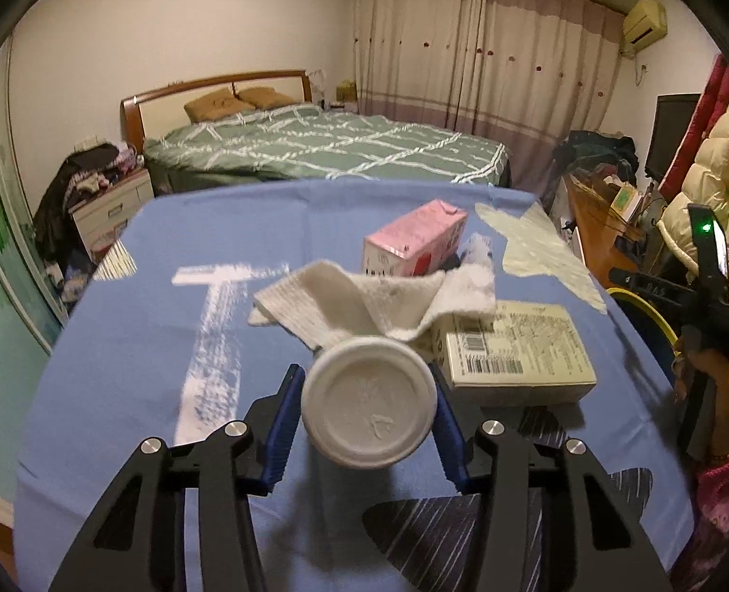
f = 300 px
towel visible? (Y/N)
Y.

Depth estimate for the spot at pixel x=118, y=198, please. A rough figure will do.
124 cm.

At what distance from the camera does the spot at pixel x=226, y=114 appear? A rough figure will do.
167 cm.

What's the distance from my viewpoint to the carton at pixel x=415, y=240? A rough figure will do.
22 cm.

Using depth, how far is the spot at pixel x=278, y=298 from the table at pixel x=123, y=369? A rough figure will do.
14 cm.

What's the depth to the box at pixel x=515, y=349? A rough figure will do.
17 cm.

